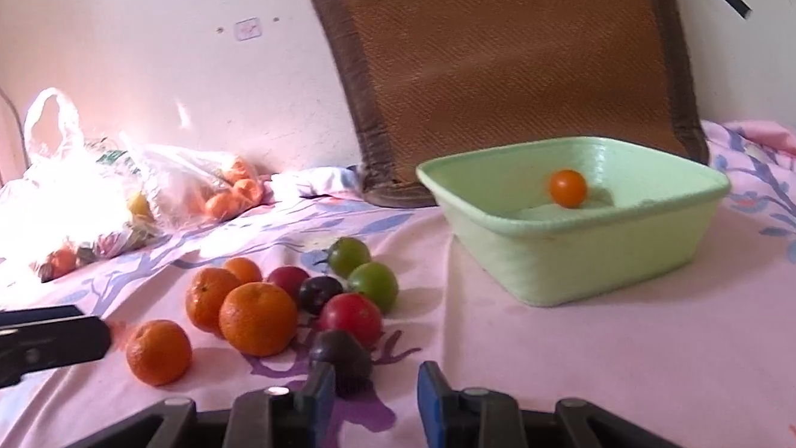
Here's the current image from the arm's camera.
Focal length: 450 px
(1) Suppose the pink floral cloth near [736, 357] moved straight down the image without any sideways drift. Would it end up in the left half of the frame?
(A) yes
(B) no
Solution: (B)
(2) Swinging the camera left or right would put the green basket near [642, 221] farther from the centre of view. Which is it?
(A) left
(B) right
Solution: (A)
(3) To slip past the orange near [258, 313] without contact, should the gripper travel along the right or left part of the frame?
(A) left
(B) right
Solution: (B)
